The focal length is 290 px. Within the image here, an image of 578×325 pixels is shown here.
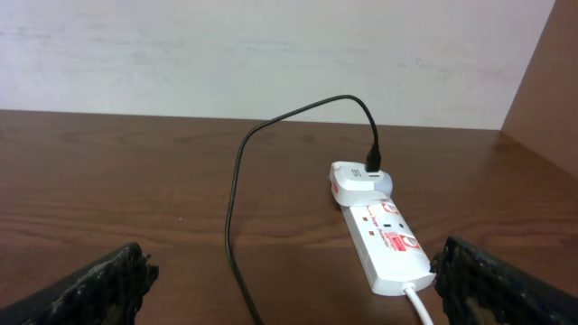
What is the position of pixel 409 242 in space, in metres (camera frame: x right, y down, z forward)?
(0.128, 0.085, 0.303)

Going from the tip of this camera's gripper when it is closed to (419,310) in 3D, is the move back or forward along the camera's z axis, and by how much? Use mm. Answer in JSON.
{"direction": "forward", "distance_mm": 160}

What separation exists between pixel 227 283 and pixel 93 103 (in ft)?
1.623

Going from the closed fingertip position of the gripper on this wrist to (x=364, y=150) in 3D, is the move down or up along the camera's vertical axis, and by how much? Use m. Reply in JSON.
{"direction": "up", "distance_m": 0.054}

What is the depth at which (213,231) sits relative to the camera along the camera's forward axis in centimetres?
32.9

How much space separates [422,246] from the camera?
1.098 ft

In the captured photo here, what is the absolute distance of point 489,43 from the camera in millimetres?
576

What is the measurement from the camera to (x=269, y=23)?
526 millimetres

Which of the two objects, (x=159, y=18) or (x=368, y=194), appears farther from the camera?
(x=159, y=18)

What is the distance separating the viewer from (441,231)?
1.179 feet

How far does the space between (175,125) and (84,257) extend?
32.3cm

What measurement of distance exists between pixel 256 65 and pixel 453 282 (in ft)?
1.758

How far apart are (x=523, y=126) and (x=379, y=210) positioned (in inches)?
19.52

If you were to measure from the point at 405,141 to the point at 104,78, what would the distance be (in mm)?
587

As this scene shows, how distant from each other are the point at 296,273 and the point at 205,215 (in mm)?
133

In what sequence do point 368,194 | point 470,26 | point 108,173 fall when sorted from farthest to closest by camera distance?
point 470,26, point 108,173, point 368,194

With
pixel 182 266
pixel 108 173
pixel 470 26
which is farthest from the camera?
pixel 470 26

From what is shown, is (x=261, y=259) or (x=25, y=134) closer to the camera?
(x=261, y=259)

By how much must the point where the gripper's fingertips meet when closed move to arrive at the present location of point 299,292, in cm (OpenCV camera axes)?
(1.2, 8.7, 17.7)

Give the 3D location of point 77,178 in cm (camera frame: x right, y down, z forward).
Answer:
(-28.7, 2.4, 39.9)

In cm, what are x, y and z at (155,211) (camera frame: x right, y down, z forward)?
(-15.7, 6.1, 35.1)

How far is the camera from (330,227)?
13.75 inches

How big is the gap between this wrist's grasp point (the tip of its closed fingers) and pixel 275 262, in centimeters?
21.7

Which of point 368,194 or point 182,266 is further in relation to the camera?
point 368,194

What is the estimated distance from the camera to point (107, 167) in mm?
425

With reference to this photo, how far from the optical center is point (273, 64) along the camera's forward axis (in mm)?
565

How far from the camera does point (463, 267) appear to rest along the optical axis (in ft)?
0.264
